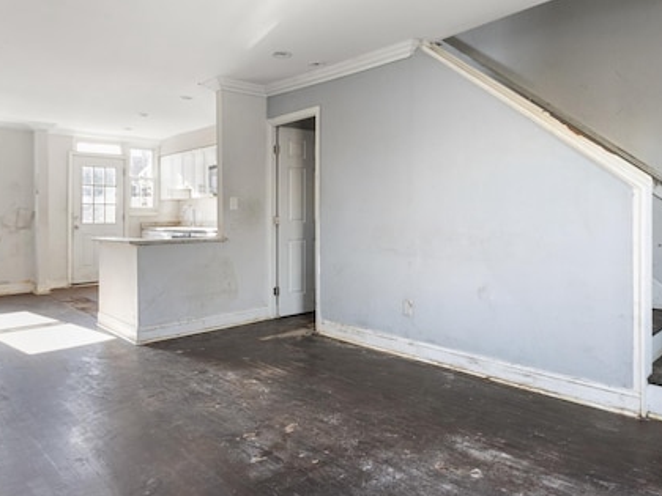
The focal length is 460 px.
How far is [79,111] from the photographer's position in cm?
595

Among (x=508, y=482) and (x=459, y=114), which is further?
(x=459, y=114)

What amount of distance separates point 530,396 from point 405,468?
117cm

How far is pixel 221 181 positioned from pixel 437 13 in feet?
8.22

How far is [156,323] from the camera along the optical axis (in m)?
4.21

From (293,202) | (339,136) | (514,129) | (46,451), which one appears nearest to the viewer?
(46,451)

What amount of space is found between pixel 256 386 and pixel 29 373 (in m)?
1.67

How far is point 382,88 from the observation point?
3707mm

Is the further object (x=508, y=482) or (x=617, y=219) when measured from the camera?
(x=617, y=219)

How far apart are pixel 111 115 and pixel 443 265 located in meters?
5.08

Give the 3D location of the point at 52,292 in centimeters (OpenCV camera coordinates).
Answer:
(-405, 63, 700)

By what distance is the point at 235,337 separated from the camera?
4.25m

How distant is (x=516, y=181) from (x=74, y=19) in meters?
3.12

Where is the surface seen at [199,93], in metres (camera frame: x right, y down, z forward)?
(-1.42, -1.69, 5.04)

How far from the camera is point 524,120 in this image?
2.84 meters

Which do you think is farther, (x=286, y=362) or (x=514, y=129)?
(x=286, y=362)

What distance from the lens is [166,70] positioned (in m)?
4.20

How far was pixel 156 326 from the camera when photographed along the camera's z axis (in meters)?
4.21

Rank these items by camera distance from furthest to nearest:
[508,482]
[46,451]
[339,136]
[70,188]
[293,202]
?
[70,188]
[293,202]
[339,136]
[46,451]
[508,482]

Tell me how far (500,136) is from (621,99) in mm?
1152

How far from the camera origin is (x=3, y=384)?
10.4 ft

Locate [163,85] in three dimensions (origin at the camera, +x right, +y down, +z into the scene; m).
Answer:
(-1.70, -1.67, 4.74)

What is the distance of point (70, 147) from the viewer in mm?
7278
